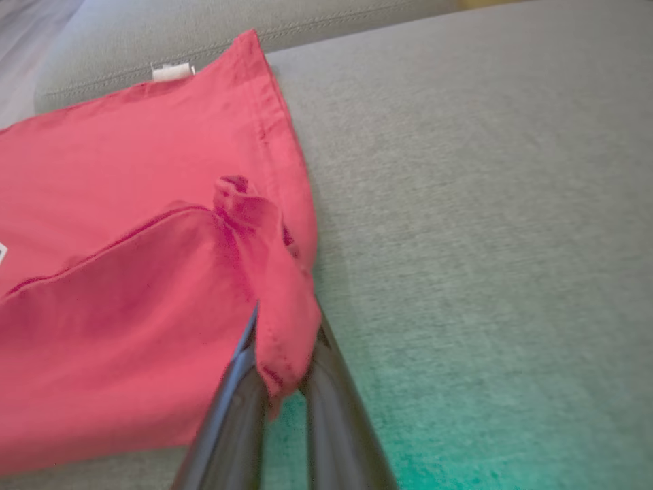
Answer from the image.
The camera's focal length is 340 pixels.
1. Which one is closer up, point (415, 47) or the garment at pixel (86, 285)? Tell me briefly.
I'd say the garment at pixel (86, 285).
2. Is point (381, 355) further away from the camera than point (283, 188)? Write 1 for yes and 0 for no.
0
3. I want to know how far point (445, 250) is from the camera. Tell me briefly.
About 12.2 centimeters from the camera.
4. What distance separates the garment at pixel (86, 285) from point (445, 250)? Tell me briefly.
About 12.3 centimeters.
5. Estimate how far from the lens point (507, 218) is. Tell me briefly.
Approximately 13.0 centimeters.
